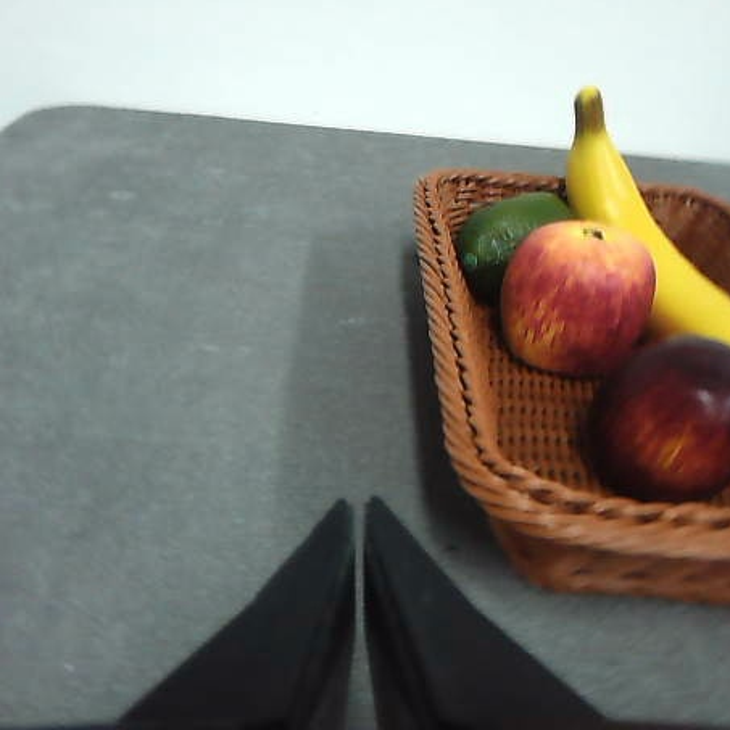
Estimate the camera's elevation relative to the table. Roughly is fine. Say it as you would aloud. Twenty-one centimetres.
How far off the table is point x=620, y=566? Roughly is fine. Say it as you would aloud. Three centimetres.
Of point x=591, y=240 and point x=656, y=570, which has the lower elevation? Point x=656, y=570.
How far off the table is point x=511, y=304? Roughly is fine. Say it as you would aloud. Four centimetres.
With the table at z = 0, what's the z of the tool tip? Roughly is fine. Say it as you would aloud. Eleven centimetres.
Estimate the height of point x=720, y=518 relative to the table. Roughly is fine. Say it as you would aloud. Six centimetres.
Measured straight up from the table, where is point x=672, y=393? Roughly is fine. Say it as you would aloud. Six centimetres.
